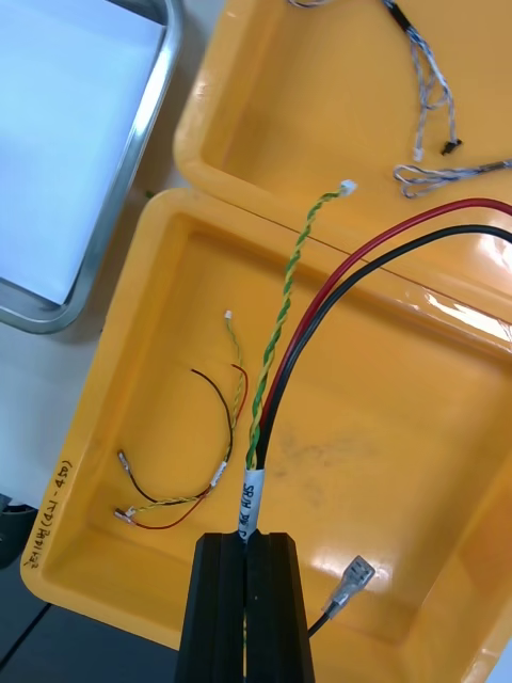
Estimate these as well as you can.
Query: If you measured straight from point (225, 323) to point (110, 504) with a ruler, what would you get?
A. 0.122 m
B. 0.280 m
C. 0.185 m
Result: C.
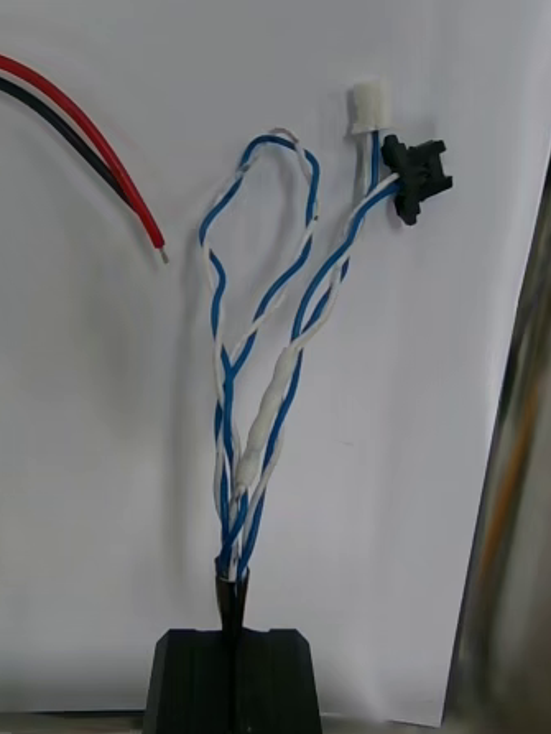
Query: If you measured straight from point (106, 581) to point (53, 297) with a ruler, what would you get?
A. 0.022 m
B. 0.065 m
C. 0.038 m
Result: B.
